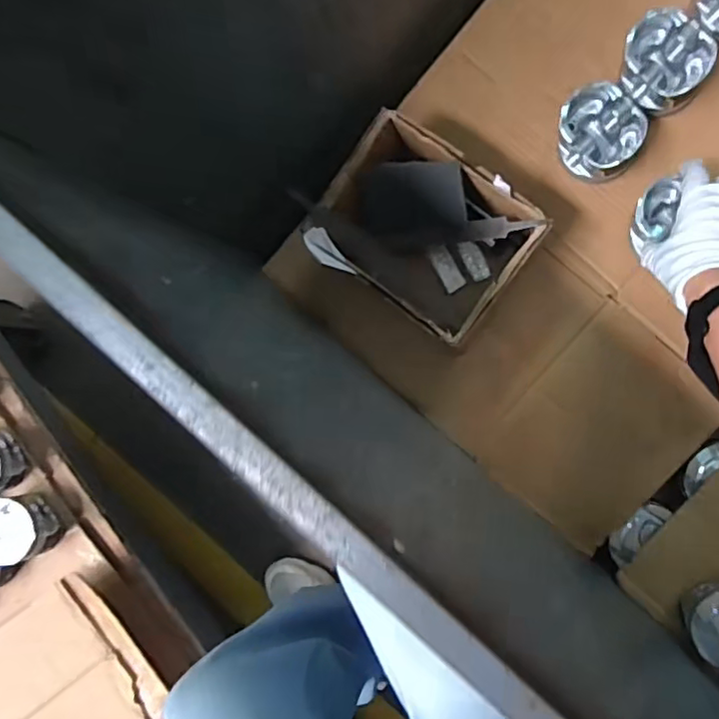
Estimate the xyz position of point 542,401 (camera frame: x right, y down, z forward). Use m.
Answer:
(0.206, 0.049, 0.631)

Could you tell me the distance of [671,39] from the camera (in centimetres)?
58.2

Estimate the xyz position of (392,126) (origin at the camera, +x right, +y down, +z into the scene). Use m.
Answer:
(0.038, -0.223, 0.592)

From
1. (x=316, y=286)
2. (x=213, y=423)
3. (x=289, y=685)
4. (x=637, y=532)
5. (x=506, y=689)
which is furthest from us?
(x=316, y=286)

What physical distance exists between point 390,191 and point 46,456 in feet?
2.032

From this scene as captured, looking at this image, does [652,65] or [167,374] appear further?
[652,65]

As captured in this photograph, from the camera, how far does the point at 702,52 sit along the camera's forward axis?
0.564 meters

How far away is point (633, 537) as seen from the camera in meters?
0.611

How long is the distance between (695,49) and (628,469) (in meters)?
0.427

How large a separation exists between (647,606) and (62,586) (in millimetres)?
718

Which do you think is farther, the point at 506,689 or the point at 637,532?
the point at 637,532

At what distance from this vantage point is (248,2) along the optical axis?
0.468m

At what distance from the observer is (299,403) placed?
0.368 meters

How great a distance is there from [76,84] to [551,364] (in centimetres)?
47.9

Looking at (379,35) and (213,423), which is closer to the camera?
(213,423)

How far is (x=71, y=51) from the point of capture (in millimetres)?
389

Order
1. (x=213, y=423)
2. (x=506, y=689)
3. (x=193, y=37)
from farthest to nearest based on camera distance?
(x=193, y=37) > (x=213, y=423) > (x=506, y=689)

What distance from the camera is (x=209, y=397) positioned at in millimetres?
290

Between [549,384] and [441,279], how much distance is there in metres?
0.167

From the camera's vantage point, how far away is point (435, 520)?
0.353 metres

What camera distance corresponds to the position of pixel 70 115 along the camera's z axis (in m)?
0.401

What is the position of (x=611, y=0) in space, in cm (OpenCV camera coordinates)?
(28.1, -39.0, 64.6)

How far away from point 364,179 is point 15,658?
74.5cm
